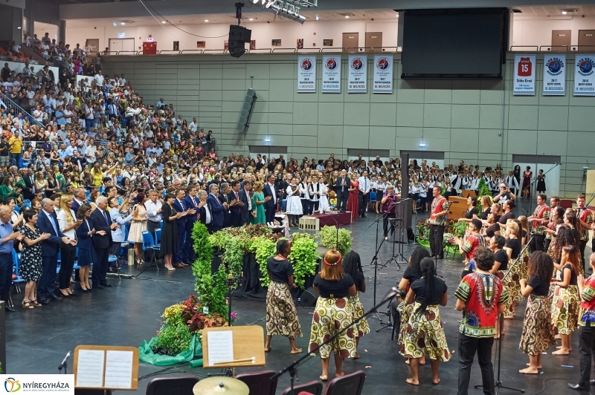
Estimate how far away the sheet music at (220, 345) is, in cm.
591.8
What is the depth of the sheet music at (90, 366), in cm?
542.6
